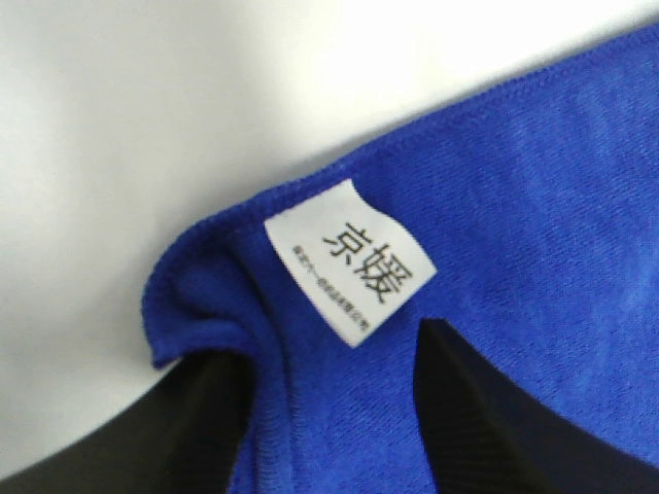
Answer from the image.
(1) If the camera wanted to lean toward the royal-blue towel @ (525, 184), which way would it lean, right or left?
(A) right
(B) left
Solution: A
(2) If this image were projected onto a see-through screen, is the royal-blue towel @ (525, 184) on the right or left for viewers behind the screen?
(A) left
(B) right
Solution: A
